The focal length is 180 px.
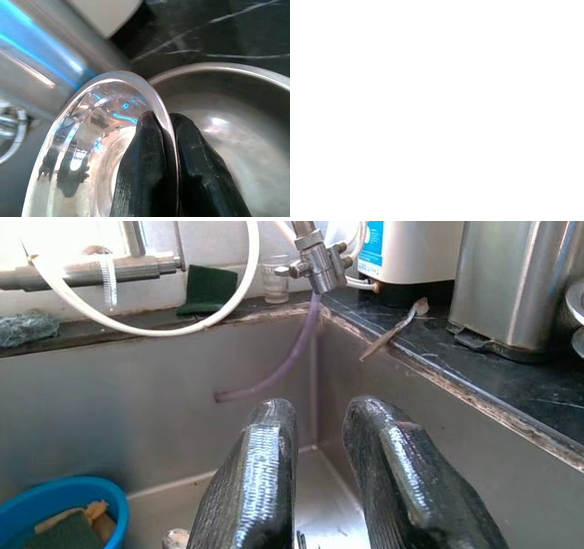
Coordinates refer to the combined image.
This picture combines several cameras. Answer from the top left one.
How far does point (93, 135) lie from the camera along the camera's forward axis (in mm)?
160

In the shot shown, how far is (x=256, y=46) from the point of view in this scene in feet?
0.517

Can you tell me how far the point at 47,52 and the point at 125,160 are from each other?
133 mm

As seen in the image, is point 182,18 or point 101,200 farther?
point 182,18

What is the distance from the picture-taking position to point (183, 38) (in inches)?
9.14

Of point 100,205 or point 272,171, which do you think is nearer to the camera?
point 272,171

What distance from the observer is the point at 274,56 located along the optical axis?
0.449 feet

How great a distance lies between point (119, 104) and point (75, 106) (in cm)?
4.2

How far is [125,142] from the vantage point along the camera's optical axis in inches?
5.78

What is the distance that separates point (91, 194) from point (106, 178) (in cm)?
1.8

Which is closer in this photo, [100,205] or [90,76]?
[100,205]

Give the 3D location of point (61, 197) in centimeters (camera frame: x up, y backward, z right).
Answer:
(-7.6, -14.8, -6.8)

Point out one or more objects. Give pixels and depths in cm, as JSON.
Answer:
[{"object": "wider dish", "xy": [235, 113], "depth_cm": 12.7}]

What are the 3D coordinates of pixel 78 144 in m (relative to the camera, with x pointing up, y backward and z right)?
(-0.035, -0.161, -0.058)

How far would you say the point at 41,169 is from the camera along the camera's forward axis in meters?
0.151

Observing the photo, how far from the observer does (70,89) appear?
0.163 metres

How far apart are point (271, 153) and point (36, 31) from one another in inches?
7.44

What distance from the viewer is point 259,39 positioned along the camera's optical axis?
0.527 feet
